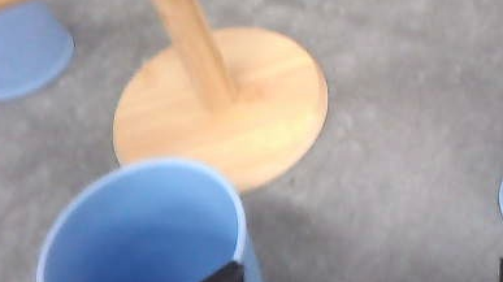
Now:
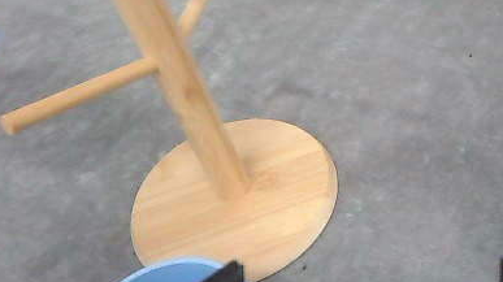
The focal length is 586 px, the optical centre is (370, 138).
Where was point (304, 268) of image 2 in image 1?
[292, 182]
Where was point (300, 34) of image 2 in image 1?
out of view
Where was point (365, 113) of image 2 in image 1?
[359, 28]
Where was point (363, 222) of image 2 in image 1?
[353, 139]
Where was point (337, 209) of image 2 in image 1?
[326, 125]
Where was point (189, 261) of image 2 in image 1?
[170, 165]
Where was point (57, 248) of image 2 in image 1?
[36, 153]
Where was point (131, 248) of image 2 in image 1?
[113, 156]
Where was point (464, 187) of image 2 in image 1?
[459, 107]
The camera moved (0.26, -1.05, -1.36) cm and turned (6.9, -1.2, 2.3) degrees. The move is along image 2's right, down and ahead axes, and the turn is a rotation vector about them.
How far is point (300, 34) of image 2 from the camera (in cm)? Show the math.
In image 1: out of view, so can't triangulate
Depth ≈ 57.1 cm
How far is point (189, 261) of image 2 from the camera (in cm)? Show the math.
In image 1: (170, 165)
Lens distortion: small
Without the rotation = (170, 165) rotated by (-6.9, 1.2, -2.3) degrees = (184, 244)
Shift in y = 244 − 261 = -17 px
Pixels from centre = 244 − 138 = 106 px
Depth = (focal length × move down − pixels from centre × move ahead) ÷ shift = (586 × (-1.05) − 106 × (-1.36)) ÷ (-17) = (-615.3 − (-144.16)) ÷ (-17) = -471.14 ÷ (-17) = 27.7 cm
